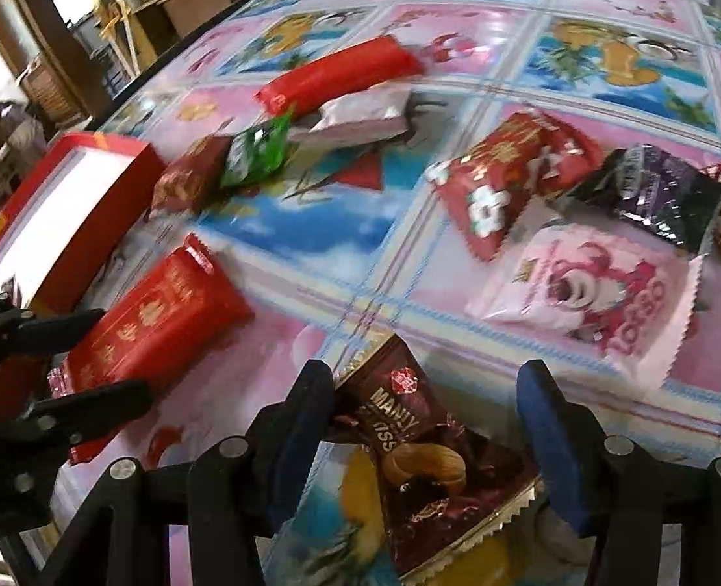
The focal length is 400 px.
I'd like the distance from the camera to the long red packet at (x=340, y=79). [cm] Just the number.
21.7
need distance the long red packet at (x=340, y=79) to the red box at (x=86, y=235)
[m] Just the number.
0.184
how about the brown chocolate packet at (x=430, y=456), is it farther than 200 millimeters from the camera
no
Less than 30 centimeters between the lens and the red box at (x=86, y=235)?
yes
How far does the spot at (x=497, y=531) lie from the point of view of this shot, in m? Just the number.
0.098
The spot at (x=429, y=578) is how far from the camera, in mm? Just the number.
97
